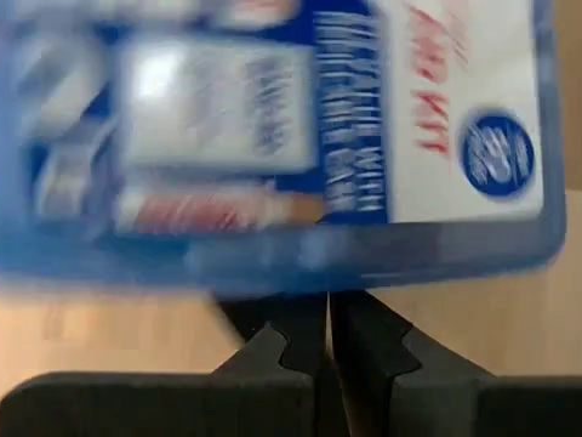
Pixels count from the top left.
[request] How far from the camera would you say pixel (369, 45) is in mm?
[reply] 86
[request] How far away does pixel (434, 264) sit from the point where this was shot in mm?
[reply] 87
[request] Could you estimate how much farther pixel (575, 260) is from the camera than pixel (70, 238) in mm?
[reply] 63
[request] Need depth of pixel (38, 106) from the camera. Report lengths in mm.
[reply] 71
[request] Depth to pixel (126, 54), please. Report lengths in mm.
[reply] 72
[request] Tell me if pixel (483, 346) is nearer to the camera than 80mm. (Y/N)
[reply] N
